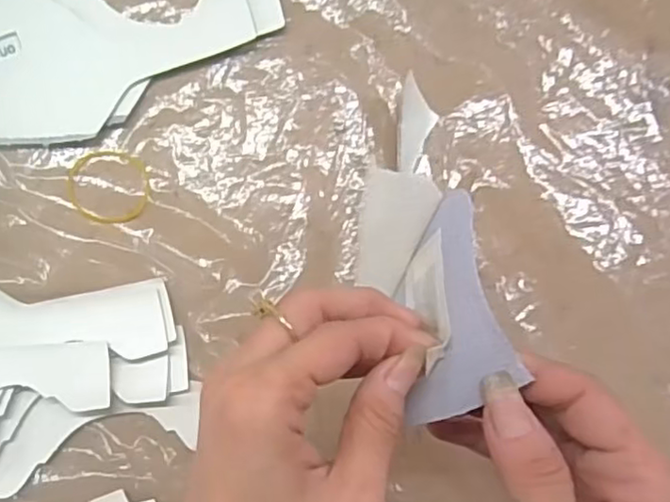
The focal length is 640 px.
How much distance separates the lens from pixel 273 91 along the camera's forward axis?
0.359 metres

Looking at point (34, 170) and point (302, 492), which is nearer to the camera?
point (302, 492)

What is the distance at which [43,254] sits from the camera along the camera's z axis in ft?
1.062

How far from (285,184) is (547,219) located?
135mm

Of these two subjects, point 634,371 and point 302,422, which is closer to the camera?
point 302,422

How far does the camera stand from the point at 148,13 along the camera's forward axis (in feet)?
1.164

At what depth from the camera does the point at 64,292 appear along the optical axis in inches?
12.92

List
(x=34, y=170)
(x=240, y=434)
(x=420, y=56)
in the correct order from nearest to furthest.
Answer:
(x=240, y=434) → (x=34, y=170) → (x=420, y=56)

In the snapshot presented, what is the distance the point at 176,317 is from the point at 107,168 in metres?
0.092

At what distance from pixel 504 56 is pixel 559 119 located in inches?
1.70

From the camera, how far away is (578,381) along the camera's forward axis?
243 mm

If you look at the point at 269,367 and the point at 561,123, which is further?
the point at 561,123

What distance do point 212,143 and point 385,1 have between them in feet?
0.382

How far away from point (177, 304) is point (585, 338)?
0.688ft

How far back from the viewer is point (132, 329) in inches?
12.84

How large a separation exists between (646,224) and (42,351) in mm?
321

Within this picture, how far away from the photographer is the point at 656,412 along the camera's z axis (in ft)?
1.205

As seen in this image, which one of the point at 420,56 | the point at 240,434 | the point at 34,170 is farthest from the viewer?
the point at 420,56

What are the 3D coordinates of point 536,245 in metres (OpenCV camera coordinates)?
(0.098, -0.001, 0.368)

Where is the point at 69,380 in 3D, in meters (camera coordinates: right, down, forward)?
(-0.140, 0.068, 0.313)

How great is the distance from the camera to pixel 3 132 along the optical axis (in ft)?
1.084

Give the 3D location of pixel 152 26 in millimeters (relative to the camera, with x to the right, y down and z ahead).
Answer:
(-104, -125, 354)

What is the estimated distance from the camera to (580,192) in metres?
0.375
